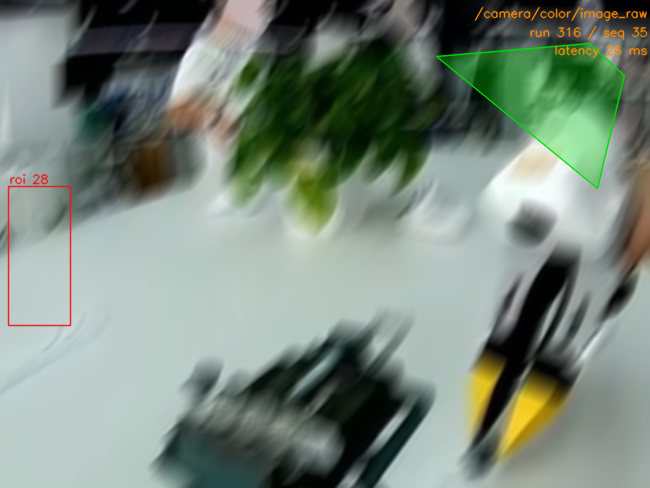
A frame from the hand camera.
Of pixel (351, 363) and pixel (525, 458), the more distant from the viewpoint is pixel (351, 363).
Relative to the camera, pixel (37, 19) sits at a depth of 457.5 cm.
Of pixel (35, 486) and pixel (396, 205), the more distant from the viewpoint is pixel (396, 205).
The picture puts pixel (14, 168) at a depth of 100.3 cm.
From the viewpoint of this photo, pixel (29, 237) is 98.8 cm away.
